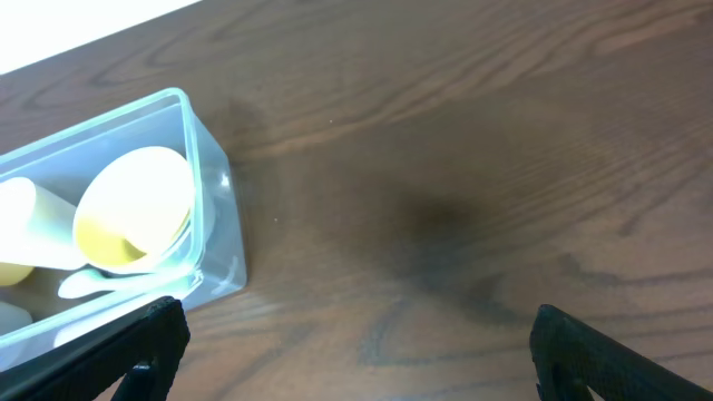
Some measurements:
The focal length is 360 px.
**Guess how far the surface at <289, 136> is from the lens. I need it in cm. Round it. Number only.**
40

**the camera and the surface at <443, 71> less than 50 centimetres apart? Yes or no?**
yes

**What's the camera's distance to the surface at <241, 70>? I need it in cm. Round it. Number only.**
47

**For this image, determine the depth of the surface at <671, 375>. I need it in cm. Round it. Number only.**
6

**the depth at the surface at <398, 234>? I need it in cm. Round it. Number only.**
32

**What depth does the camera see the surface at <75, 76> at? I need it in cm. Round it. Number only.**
54

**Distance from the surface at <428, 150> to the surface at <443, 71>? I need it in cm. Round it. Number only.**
10

